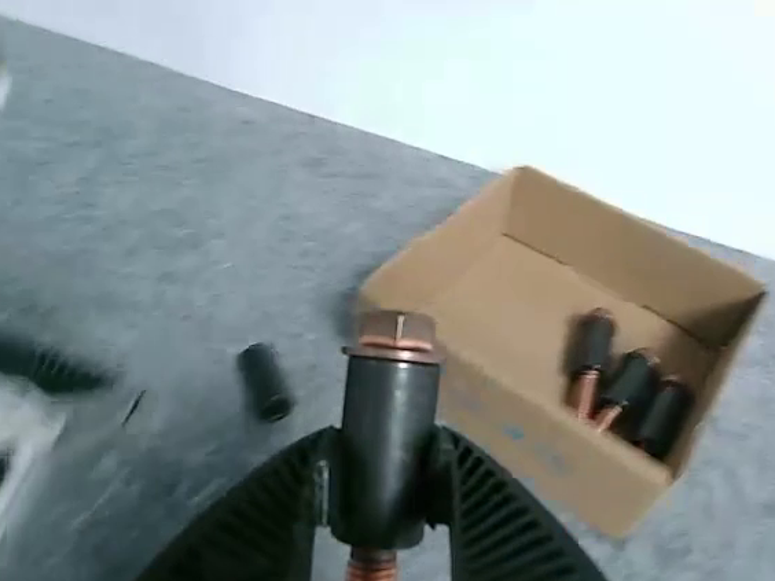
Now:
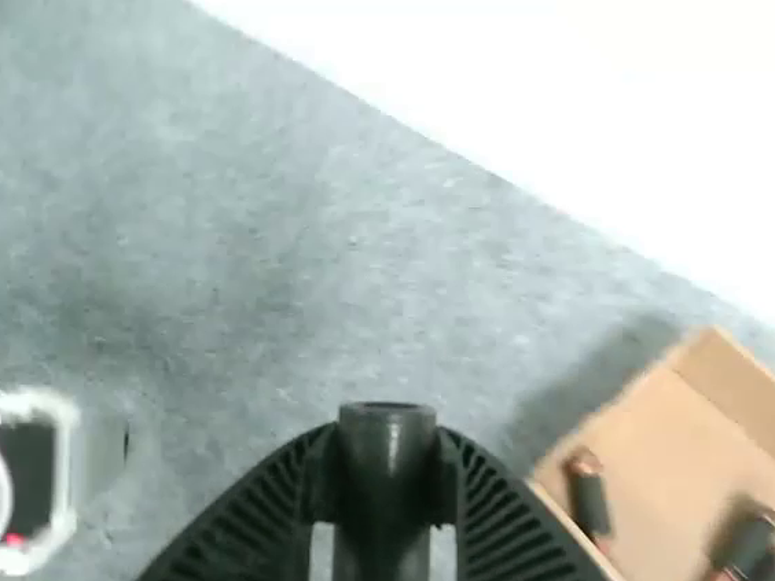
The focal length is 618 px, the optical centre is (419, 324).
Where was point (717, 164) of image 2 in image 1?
[498, 50]
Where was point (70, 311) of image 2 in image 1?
out of view
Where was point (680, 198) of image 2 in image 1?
[479, 99]
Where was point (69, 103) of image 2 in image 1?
out of view
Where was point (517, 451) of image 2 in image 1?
[358, 311]
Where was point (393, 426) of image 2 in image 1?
moved
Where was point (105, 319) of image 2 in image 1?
out of view
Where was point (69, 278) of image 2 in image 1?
out of view
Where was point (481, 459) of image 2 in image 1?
on the gripper
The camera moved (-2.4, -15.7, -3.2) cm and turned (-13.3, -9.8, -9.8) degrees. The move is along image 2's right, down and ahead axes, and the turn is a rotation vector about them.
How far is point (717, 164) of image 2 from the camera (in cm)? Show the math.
Same point in image 1: (498, 50)
Lens distortion: small
Corrected for the turn = (498, 50) rotated by (13.3, 9.8, 9.8) degrees = (699, -132)
Shift in y = -132 - 164 = -296 px
Pixels from centre = -132 - 324 = -456 px
Depth = (focal length * move down - pixels from centre * move ahead) / shift = (618 * (-15.7) - (-456) * (-3.2)) / (-296) = (-9702.6 - 1459.2) / (-296) = -11161.8 / (-296) = 37.7 cm
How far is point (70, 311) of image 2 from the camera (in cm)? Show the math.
Same point in image 1: out of view, so can't triangulate
Depth ≈ 38.0 cm
